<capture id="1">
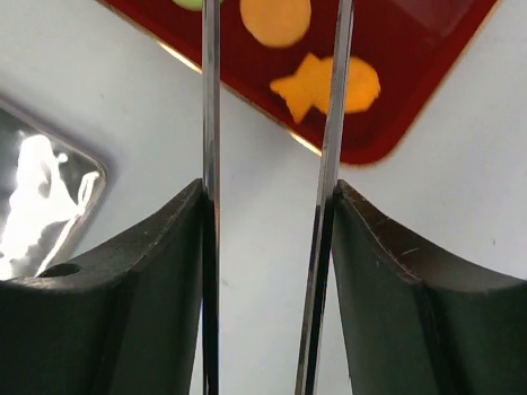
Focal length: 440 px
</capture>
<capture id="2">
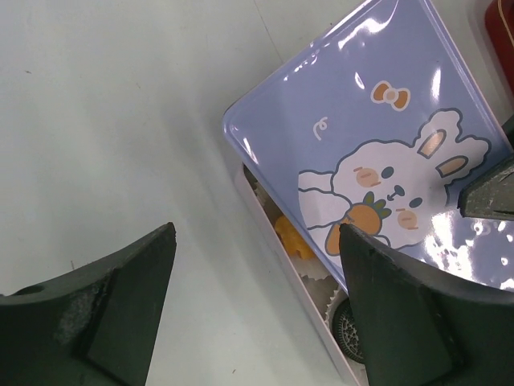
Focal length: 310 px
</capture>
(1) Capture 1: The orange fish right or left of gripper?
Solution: right
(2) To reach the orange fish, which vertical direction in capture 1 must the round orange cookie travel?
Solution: down
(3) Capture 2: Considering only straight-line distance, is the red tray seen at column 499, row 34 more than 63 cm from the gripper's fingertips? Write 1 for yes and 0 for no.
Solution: 0
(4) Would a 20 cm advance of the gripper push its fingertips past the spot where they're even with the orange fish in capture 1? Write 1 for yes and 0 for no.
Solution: 1
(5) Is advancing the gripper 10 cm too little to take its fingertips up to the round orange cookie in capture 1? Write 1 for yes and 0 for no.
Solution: 1
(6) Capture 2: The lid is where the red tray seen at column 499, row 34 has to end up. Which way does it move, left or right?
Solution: left
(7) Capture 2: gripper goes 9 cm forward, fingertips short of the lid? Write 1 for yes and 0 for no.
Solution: 0
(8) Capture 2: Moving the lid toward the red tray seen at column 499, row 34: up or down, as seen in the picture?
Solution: up
